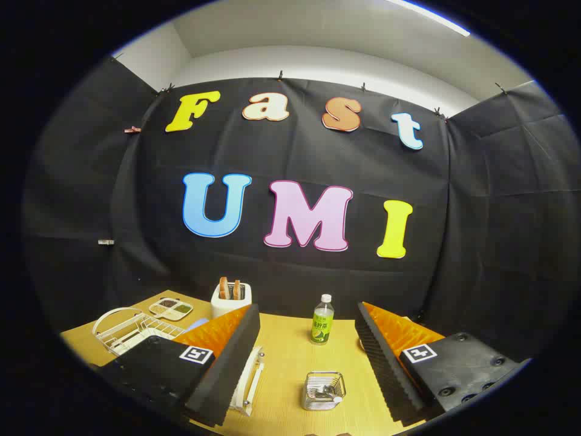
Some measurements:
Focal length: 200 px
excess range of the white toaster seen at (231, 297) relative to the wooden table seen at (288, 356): 11 centimetres
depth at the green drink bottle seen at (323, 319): 50 centimetres
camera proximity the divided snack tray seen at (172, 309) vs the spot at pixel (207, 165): the divided snack tray seen at (172, 309)
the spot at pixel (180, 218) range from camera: 79 centimetres
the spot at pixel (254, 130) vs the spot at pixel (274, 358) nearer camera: the spot at pixel (274, 358)
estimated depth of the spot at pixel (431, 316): 75 centimetres
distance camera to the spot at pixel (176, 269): 78 centimetres
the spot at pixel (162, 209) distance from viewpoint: 79 centimetres
